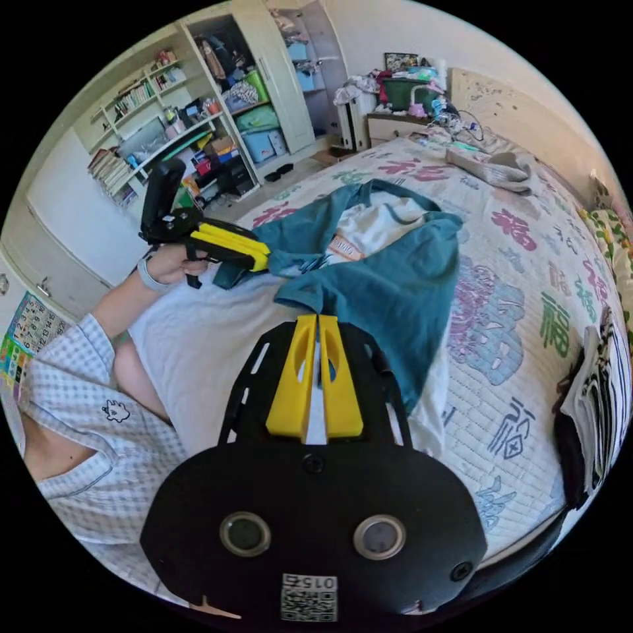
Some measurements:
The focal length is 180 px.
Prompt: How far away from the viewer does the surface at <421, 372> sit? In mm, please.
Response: Maybe 150 mm.

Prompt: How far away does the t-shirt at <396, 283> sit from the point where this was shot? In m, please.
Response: 0.189 m from the camera.

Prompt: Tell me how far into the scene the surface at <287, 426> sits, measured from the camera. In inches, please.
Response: I'd say 2.3 in.

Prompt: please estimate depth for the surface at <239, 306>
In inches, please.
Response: About 9.9 in from the camera.

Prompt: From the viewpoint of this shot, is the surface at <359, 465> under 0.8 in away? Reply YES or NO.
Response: NO.

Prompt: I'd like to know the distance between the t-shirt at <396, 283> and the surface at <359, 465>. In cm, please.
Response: Around 18.4 cm, point to point.

